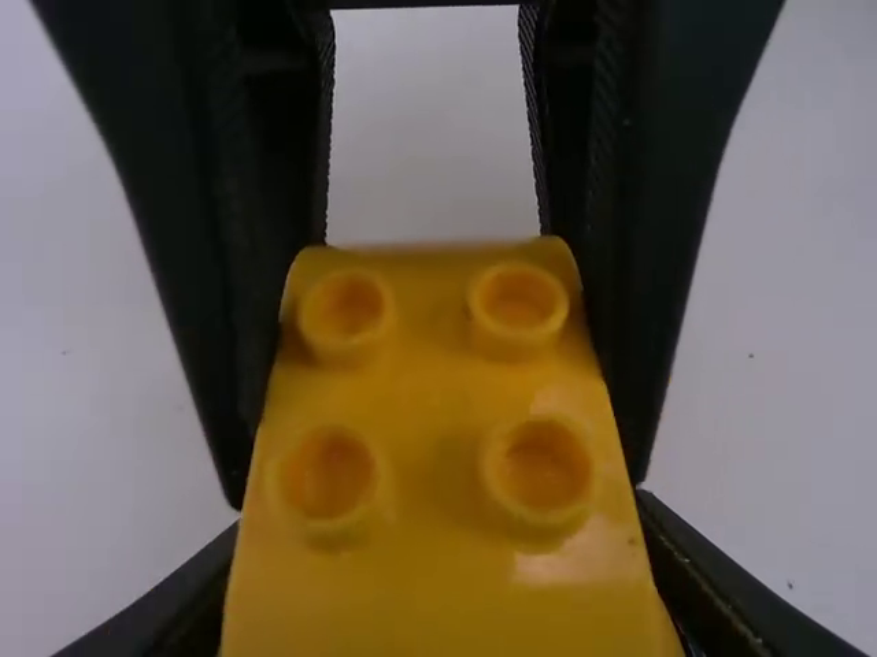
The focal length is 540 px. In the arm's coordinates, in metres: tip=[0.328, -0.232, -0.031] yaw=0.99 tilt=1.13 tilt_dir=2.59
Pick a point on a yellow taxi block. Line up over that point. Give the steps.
Yellow taxi block: pixel (432, 411)
Spot straight below the gripper: (453, 527)
Offset right in the picture ~ 0.002 m
Offset up in the picture ~ -0.007 m (measured parallel to the ground, though from here the point appears above the landing spot)
Picture right, in the arm's axes = (cos(yaw), sin(yaw)) = (cos(0.99), sin(0.99)) = (0.549, 0.836)
Picture up, in the arm's axes = (-sin(yaw), cos(yaw)) = (-0.836, 0.549)
Move = offset right * picture right + offset up * picture up = 0.002 * (0.549, 0.836) + (-0.007) * (-0.836, 0.549) = (0.007, -0.002) m
Target = tip + move = (0.328, -0.232) + (0.007, -0.002) = (0.335, -0.234) m
Distance to move = sqrt(0.007**2 + (-0.002)**2) = 0.007 m
Lined up to begin with (within 0.02 m)? 0.007 < 0.02, so yes
